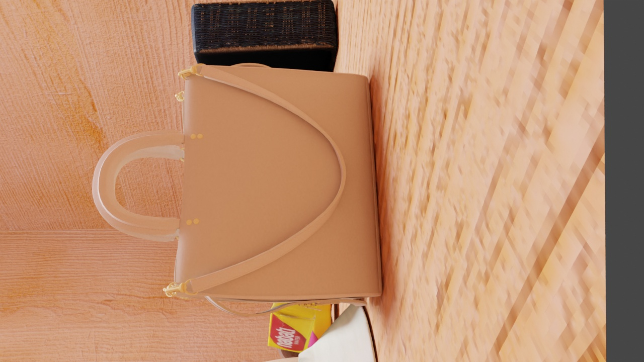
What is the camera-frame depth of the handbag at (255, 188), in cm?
34.8
